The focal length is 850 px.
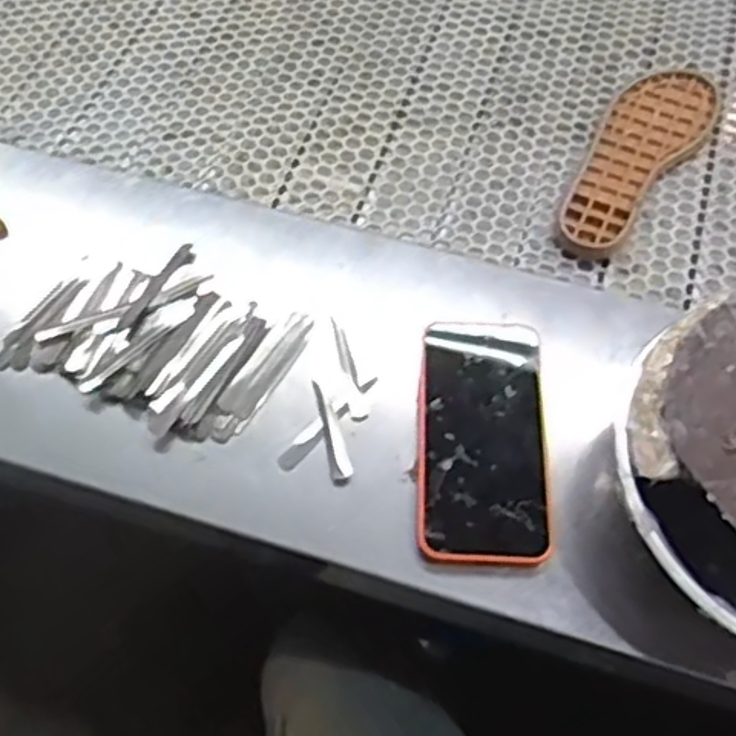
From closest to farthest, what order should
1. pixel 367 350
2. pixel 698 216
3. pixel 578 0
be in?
pixel 367 350 → pixel 698 216 → pixel 578 0

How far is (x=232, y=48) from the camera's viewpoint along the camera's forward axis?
758 millimetres

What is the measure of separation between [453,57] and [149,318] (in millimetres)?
373

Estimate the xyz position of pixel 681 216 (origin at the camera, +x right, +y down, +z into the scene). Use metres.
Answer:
(0.249, -0.121, 0.673)

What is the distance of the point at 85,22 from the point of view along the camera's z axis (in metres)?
0.780

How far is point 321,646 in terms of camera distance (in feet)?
3.329

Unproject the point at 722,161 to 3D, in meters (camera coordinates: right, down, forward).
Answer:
(0.293, -0.171, 0.698)

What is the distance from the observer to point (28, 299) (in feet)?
1.985

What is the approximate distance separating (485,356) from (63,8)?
0.536m

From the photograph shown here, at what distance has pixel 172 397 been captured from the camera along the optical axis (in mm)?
557

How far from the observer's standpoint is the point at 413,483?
0.530m

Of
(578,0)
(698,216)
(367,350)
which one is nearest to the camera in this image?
(367,350)

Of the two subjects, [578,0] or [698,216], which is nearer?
[698,216]

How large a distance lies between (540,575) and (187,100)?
491 mm

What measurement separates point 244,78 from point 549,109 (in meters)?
0.268

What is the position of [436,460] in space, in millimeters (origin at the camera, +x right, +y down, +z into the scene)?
(42, 57, 533)

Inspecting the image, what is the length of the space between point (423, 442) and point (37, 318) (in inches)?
11.06

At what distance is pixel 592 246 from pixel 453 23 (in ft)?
0.892

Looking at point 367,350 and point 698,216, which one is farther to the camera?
point 698,216

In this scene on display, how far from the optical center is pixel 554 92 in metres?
0.738

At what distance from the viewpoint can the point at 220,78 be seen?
0.742 m

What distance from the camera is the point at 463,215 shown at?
2.213 feet
